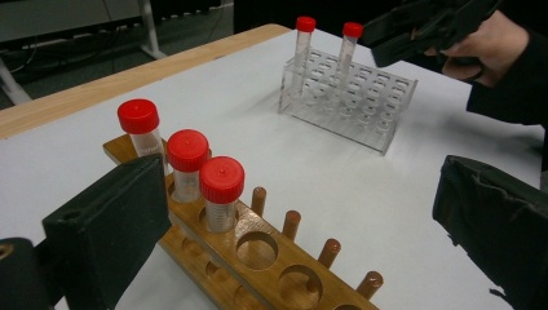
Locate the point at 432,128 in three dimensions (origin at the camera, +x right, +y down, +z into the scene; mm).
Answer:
(231, -39, 407)

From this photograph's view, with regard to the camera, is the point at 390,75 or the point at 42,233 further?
the point at 390,75

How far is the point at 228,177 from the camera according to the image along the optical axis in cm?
12.8

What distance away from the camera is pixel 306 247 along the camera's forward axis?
0.825ft

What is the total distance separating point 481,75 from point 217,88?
0.354 meters

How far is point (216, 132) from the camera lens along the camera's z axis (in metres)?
0.356

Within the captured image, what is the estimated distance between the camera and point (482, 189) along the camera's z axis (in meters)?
0.069

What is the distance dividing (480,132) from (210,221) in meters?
0.430

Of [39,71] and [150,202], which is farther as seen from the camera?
[39,71]

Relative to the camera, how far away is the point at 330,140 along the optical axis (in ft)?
1.201

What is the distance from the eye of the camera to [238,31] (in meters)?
1.580

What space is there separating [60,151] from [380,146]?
371 mm

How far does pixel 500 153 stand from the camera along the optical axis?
0.377m

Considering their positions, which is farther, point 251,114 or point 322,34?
point 322,34

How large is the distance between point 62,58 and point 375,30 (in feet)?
6.377

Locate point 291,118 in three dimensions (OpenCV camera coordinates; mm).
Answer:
(24, -52, 393)

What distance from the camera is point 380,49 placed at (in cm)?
29.9
